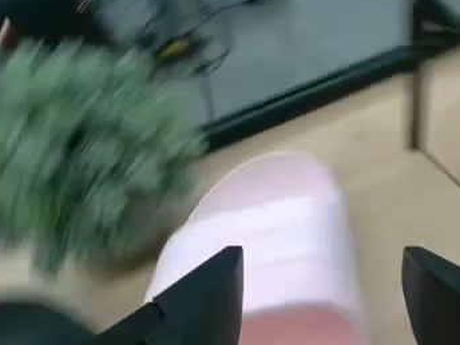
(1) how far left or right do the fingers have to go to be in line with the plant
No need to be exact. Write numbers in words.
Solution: twelve centimetres to the left
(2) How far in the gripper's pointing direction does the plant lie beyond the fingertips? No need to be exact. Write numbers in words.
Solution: twelve centimetres
